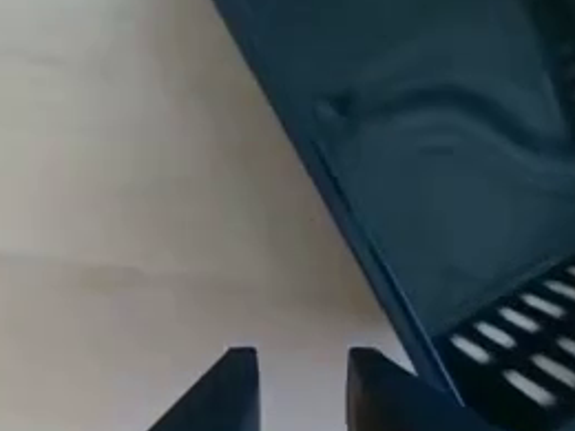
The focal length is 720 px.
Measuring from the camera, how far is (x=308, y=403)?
0.605 ft

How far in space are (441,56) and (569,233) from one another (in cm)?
5.7

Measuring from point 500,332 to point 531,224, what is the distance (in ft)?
0.108

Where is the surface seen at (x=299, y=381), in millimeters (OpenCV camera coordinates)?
(3, 43, 184)

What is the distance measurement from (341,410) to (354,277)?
3.5 centimetres

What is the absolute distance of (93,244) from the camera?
17.5cm

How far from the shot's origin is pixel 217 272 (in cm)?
18.1

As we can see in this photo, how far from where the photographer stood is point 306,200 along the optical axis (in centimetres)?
18.5

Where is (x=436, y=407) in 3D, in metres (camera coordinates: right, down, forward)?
(0.017, 0.022, 0.081)

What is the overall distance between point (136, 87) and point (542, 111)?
0.343 ft

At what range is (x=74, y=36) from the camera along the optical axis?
175mm

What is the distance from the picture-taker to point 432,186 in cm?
18.4

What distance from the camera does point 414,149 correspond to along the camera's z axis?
184 millimetres

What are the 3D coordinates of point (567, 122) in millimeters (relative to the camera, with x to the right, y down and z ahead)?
(72, -24, 190)

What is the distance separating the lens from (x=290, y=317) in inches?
7.24

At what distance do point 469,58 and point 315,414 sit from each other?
0.100m

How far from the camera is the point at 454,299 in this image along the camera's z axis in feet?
0.603

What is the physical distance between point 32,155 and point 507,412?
0.124 meters
